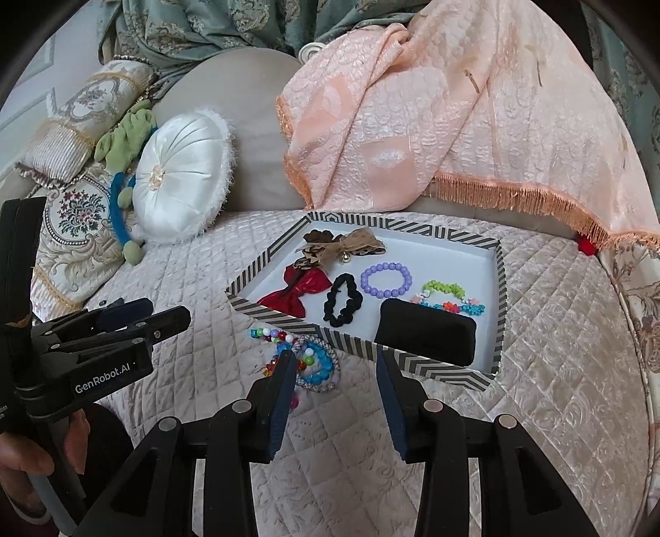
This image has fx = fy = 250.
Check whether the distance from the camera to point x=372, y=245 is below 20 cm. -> nope
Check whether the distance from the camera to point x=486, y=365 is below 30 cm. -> yep
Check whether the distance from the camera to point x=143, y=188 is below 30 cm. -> nope
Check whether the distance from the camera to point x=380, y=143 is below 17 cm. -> nope
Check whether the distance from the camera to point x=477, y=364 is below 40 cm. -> yep
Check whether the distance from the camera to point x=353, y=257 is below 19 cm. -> nope
